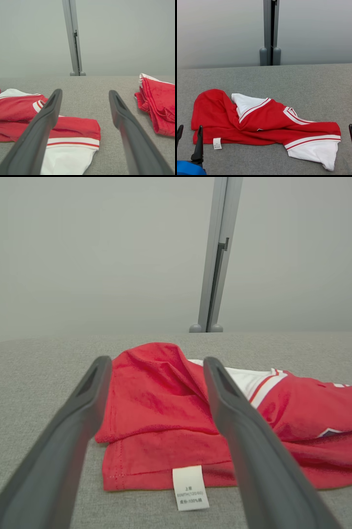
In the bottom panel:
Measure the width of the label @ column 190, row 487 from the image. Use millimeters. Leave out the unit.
26
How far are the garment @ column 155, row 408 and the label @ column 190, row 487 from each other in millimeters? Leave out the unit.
84
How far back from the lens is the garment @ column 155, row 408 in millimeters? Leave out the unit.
255
